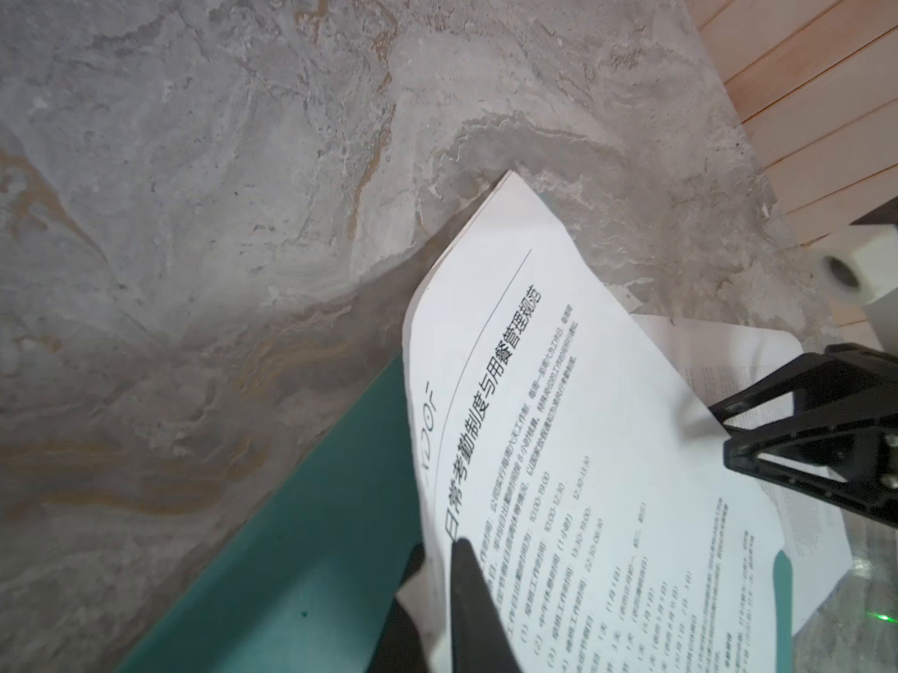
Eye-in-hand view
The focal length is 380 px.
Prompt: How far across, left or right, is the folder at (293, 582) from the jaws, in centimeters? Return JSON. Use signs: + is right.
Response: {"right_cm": -4.1}

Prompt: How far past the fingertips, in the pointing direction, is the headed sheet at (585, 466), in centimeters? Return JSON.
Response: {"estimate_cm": 7.2}

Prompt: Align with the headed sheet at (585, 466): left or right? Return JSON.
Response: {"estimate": "right"}

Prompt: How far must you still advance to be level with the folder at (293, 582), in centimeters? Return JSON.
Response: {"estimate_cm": 0.6}

